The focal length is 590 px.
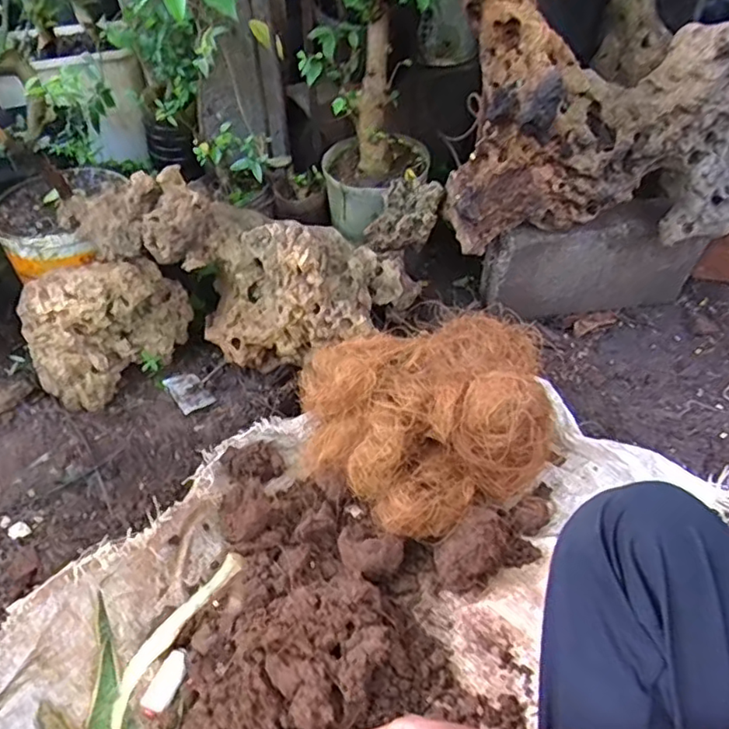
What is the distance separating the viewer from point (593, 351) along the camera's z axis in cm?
81.6

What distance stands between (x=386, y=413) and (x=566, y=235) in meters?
0.32

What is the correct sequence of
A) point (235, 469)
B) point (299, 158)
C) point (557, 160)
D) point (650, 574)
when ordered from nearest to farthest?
1. point (650, 574)
2. point (557, 160)
3. point (235, 469)
4. point (299, 158)

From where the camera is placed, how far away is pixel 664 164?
26.24 inches

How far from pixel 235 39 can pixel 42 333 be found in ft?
1.70

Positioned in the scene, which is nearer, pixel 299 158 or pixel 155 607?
pixel 155 607

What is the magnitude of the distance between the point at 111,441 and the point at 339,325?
0.31 m

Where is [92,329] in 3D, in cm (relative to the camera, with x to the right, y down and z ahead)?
(-32.5, -4.2, 70.9)

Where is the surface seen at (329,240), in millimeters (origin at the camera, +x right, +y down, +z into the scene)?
(-49, -173, 819)

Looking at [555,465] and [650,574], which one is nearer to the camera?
[650,574]

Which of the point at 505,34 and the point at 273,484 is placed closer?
the point at 505,34

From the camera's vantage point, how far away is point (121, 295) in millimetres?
693

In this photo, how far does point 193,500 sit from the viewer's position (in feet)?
2.11

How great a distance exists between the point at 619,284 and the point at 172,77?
69.6cm

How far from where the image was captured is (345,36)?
0.72 meters

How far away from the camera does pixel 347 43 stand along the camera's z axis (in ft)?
2.40

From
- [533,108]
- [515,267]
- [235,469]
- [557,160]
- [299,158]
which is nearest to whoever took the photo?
[533,108]

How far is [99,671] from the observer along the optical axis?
570 mm

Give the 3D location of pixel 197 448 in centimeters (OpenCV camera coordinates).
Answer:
(-20.2, 10.0, 72.5)

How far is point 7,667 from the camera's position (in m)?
0.52

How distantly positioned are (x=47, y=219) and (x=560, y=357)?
0.70 meters

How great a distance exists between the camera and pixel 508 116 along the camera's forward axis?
60.8 centimetres

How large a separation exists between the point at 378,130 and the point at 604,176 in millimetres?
304
